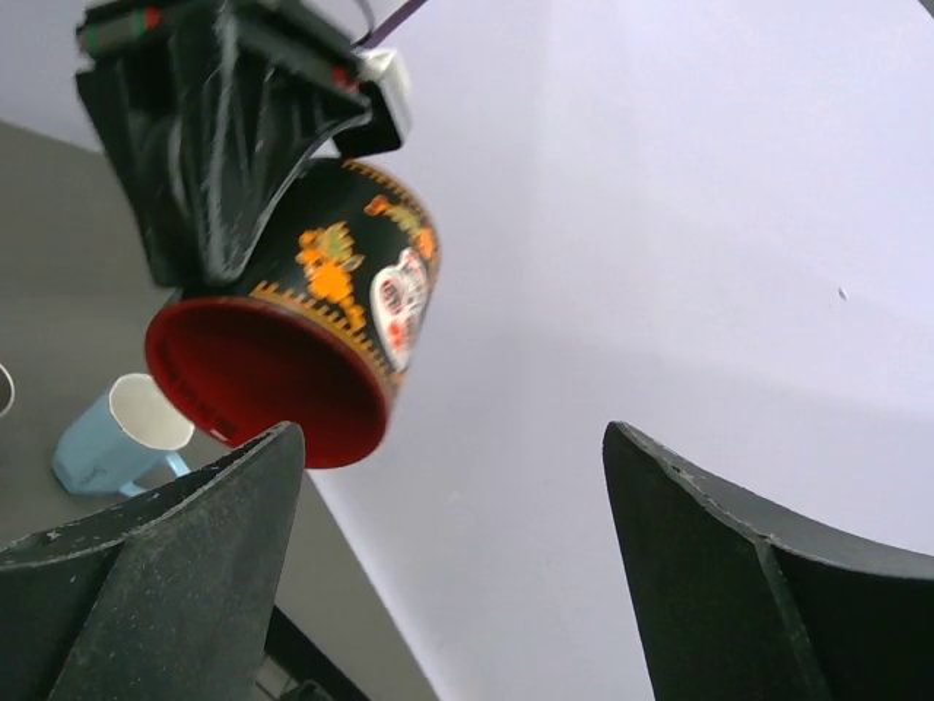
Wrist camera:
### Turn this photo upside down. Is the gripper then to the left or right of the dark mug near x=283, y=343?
left

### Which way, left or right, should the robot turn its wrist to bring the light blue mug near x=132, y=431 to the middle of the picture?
left

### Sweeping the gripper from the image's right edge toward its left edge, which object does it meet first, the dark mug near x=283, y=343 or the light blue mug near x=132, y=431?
the dark mug

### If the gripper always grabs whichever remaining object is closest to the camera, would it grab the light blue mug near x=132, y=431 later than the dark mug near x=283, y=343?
yes

